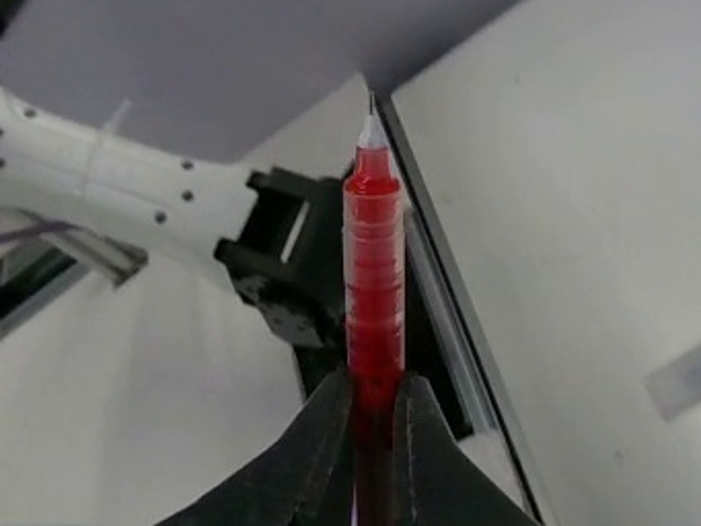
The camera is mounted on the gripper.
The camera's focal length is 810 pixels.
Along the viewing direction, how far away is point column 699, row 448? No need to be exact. 39 centimetres
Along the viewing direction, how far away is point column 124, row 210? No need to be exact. 46 centimetres
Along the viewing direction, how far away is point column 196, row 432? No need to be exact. 63 centimetres
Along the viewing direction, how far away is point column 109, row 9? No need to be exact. 67 centimetres
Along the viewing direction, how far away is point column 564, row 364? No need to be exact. 47 centimetres
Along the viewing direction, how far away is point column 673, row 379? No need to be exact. 42 centimetres
